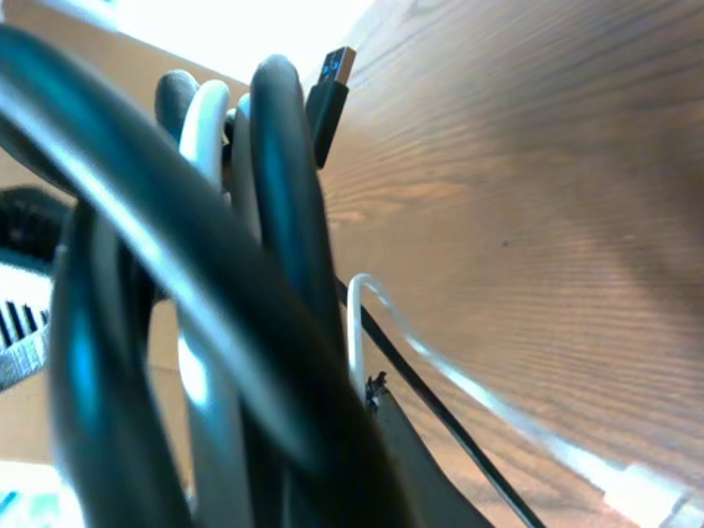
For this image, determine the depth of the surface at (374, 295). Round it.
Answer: 43 cm
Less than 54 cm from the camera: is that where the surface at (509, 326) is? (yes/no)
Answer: yes
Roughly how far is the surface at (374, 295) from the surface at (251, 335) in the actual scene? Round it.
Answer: 37 cm
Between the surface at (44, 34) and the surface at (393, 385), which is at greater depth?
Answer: the surface at (44, 34)
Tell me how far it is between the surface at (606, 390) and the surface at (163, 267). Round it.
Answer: 23 cm
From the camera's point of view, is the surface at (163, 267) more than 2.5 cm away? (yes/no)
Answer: yes
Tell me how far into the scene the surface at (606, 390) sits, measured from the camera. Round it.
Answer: 23 cm
